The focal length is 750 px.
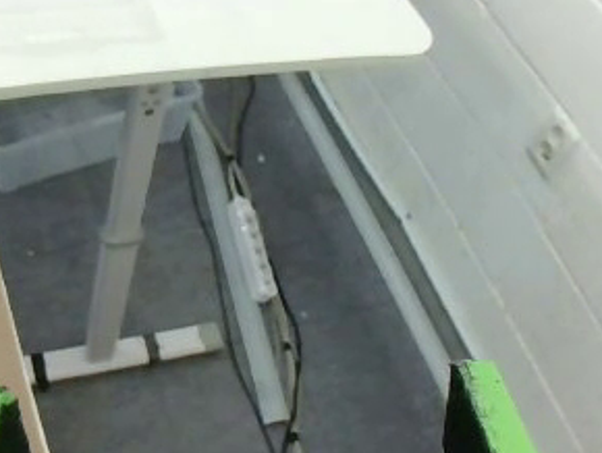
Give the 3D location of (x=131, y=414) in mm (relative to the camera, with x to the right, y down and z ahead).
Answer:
(-321, 360, 1405)

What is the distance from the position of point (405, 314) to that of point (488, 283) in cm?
24.2

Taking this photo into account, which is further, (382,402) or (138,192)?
(382,402)

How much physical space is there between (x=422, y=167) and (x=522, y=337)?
44.4 centimetres

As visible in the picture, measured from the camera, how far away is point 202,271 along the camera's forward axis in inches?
65.20

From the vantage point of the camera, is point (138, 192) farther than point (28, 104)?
No

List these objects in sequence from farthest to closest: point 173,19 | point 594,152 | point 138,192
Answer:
point 594,152
point 138,192
point 173,19

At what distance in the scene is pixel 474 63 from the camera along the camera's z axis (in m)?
1.470

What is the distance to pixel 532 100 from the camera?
4.436ft

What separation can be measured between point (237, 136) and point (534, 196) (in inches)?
31.93

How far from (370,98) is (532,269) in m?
0.630

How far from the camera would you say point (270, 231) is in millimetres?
1769

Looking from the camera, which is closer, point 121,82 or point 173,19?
point 121,82

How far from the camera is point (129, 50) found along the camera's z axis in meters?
0.699

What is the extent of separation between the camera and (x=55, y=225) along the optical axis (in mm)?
1616

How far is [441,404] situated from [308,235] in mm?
498

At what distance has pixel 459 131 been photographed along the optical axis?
61.22 inches

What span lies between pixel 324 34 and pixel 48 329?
3.110ft

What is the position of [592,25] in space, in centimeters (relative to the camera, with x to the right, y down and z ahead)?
(49.2, -33.4, 118.7)

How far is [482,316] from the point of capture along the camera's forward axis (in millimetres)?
1581

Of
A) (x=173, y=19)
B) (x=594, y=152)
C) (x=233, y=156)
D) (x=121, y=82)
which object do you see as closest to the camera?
(x=121, y=82)

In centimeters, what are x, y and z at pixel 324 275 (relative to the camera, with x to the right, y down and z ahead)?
(5.5, 11.1, 173.5)

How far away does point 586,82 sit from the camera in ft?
4.004
